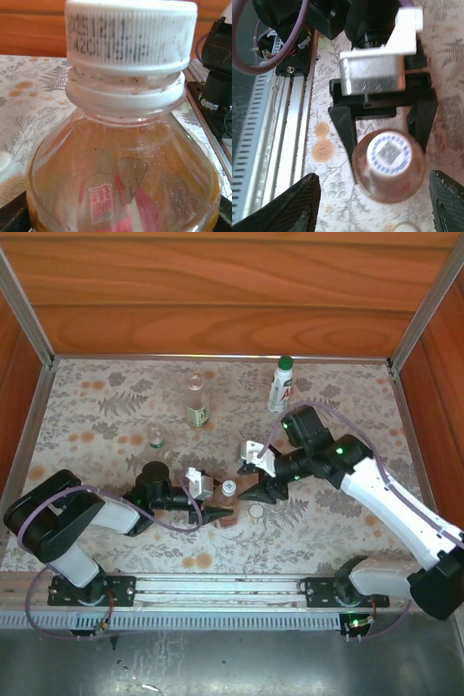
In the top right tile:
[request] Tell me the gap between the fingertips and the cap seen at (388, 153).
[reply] Roughly 2.8 cm
